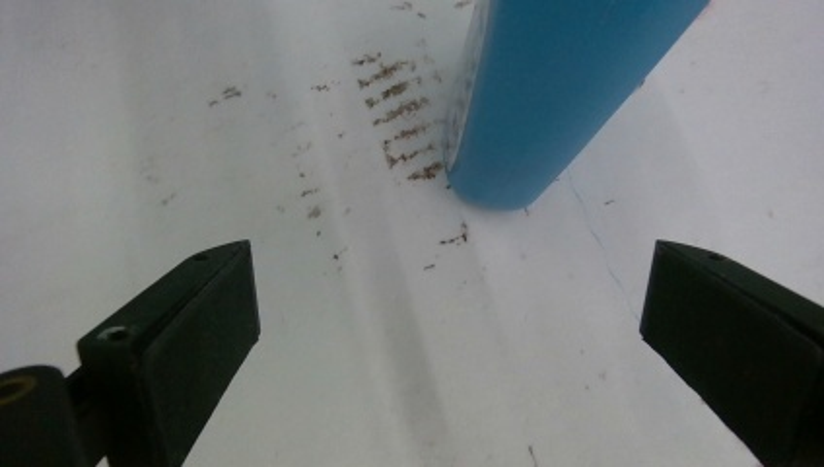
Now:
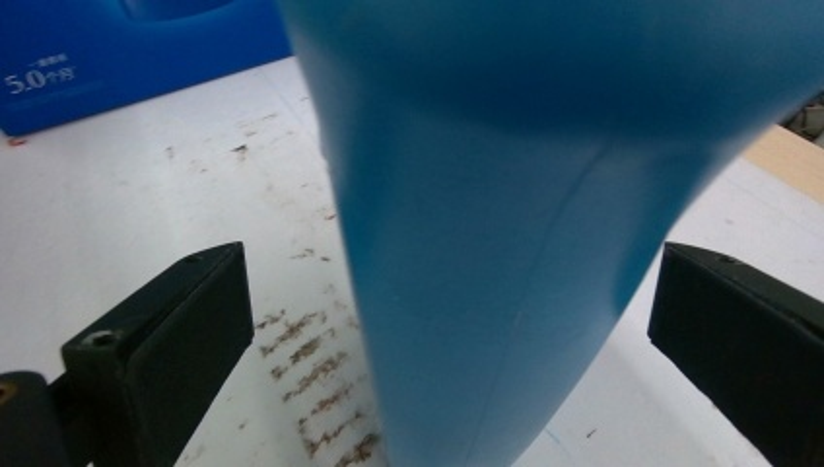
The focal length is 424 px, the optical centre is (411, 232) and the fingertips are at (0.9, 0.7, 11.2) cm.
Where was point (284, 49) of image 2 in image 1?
out of view
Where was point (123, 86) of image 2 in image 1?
out of view
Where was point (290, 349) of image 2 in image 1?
[383, 86]
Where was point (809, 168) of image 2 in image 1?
out of view
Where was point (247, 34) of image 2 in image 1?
out of view
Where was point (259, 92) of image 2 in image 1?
out of view
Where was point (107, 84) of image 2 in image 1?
out of view
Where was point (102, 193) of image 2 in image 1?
out of view
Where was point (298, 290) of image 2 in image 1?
[394, 39]
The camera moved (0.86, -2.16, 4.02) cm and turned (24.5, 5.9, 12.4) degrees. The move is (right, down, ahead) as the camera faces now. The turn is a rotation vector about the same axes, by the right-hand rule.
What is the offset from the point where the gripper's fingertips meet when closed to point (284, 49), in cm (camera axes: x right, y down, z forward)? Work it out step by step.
In image 1: out of view, so can't triangulate
Depth ≈ 30.6 cm
Right of the camera = (x − centre x) × depth / focal length = (284 − 411) × 30.6 / 424 = -9.2 cm
Down from the camera = (y − centre y) × depth / focal length = (49 − 232) × 30.6 / 424 = -13.2 cm
Offset = (right, down, depth) − fingertips = (-9.2, -13.2, 30.6) − (0.9, 0.7, 11.2) = (-10.1, -13.9, 19.4) cm
If I closed now, would that point be between the fingertips? no
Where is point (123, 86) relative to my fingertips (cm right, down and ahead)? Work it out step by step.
In image 1: out of view, so can't triangulate
Depth ≈ 26.5 cm
Right of the camera ≈ -18.2 cm
Down from the camera ≈ -9.2 cm
Offset = (right, down, depth) − fingertips = (-18.2, -9.2, 26.5) − (0.9, 0.7, 11.2) = (-19.1, -9.9, 15.3) cm
If I closed now, would that point be between the fingertips? no
